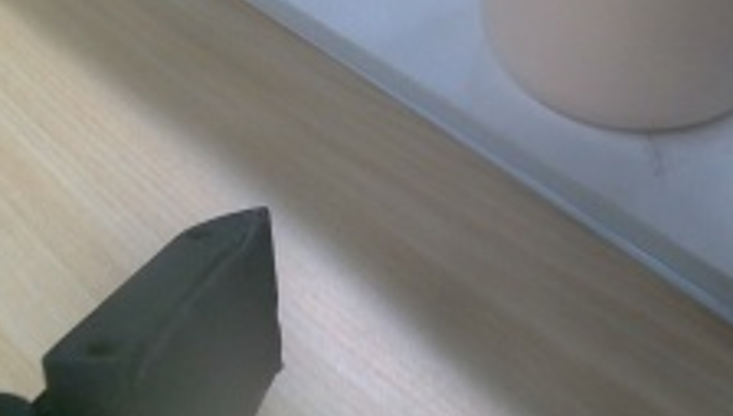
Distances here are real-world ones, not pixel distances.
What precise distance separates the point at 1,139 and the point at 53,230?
43 mm

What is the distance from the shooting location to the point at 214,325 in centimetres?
8.4

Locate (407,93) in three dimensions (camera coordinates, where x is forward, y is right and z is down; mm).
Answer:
(208, 13, -33)

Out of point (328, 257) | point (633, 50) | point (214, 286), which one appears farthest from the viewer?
point (328, 257)

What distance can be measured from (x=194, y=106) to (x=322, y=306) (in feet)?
0.273

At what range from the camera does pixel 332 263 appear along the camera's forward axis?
0.610 feet

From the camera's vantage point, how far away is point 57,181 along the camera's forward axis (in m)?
0.214

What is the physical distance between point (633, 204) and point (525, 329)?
4.0 cm

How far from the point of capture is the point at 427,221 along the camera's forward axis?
19.0cm

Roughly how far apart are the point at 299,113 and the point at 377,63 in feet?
0.094

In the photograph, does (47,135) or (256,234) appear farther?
(47,135)

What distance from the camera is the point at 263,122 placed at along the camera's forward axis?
21.9 centimetres

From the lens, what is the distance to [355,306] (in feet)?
0.583

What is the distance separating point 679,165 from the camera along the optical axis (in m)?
0.171

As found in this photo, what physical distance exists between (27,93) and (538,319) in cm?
17.2

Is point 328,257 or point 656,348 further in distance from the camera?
point 328,257

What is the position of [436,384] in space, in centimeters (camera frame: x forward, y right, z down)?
(16.2, 1.6, 4.0)

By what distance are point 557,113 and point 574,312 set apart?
2.13 inches

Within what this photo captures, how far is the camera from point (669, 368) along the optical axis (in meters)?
0.157

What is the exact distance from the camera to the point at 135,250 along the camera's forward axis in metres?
0.196

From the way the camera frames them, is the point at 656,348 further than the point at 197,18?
No

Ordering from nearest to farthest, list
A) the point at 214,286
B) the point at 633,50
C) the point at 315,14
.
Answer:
the point at 214,286 → the point at 633,50 → the point at 315,14

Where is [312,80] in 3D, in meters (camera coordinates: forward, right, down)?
(0.228, -0.016, -0.040)
